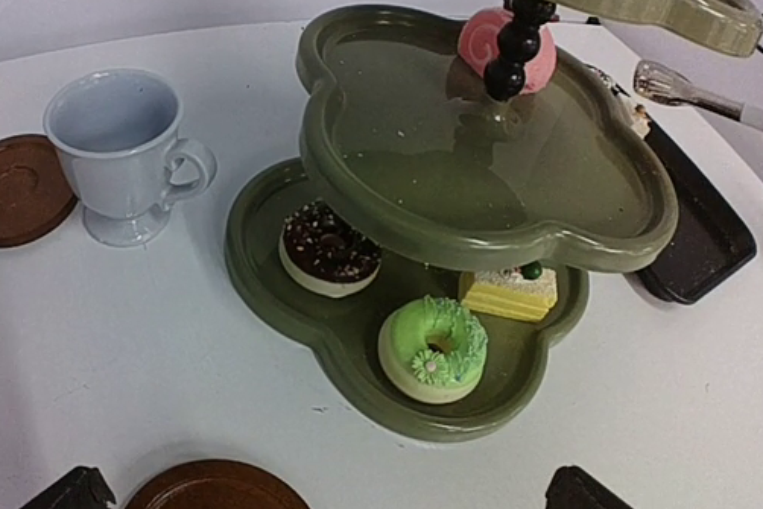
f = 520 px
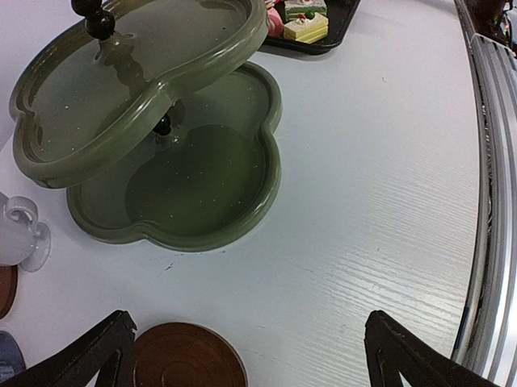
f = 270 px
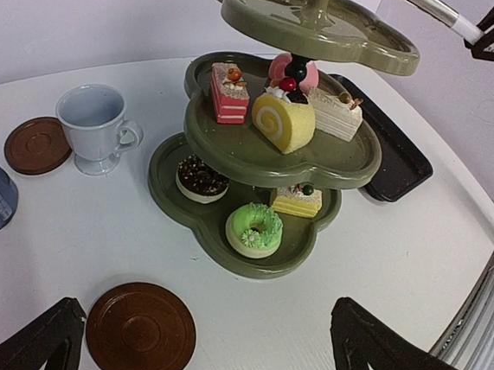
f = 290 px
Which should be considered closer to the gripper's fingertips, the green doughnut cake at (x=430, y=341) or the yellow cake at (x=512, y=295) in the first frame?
green doughnut cake

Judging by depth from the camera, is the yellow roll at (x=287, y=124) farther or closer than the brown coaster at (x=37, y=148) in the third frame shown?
closer

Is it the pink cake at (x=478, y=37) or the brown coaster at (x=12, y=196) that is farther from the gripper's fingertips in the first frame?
brown coaster

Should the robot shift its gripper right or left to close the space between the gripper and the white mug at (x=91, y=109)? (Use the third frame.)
left

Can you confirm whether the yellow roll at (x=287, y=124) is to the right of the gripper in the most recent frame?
Yes.

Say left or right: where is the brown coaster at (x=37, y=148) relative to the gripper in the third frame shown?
left

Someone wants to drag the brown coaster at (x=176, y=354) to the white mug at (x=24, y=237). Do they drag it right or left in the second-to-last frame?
left

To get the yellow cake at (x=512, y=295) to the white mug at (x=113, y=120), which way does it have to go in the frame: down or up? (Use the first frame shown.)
up

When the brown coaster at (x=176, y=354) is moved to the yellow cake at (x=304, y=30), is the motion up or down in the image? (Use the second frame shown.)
up

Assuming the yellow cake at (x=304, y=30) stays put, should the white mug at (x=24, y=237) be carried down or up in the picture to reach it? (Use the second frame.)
up

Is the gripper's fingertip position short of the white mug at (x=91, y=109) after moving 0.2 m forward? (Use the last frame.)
Yes.

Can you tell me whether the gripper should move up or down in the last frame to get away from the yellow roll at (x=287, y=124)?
down

